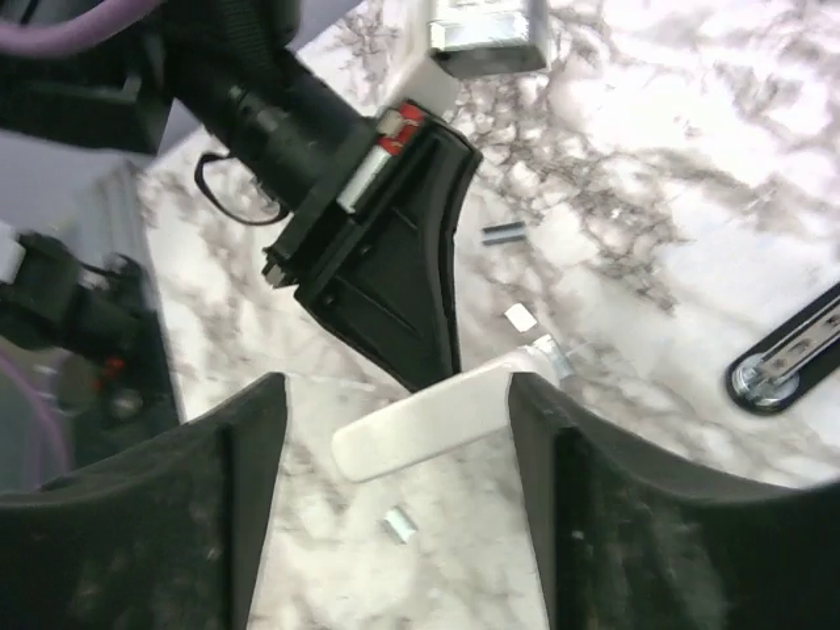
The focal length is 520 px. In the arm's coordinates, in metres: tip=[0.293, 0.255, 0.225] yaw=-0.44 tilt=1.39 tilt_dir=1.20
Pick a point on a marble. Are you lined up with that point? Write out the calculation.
Marble: at (663, 163)
Going straight down, the gripper lands at: (471, 439)
Offset right in the image: about 0.123 m
Offset up in the image: about 0.224 m
Image right, in the arm's axes = (cos(yaw), sin(yaw)) = (cos(-0.44), sin(-0.44)) = (0.905, -0.426)
Image up, in the arm's axes = (-sin(yaw), cos(yaw)) = (0.426, 0.905)
Move = offset right * image right + offset up * image up = 0.123 * (0.905, -0.426) + 0.224 * (0.426, 0.905) = (0.207, 0.150) m
Target = tip + move = (0.293, 0.255) + (0.207, 0.150) = (0.500, 0.405) m
Distance to move = sqrt(0.207^2 + 0.150^2) = 0.256 m
Lined up (within 0.02 m)? 0.256 >= 0.02, so no
